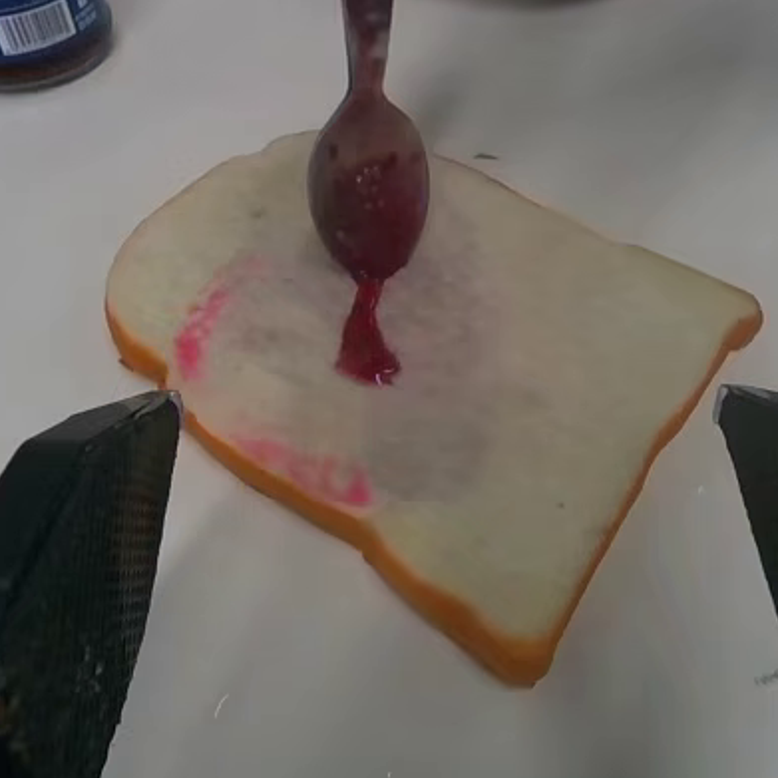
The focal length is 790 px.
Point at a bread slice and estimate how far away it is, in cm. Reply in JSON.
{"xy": [548, 440], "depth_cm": 15.7}
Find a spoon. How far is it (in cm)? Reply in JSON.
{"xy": [365, 106], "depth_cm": 15.2}
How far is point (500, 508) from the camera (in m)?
0.148
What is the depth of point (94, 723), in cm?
7.2
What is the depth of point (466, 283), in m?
0.181
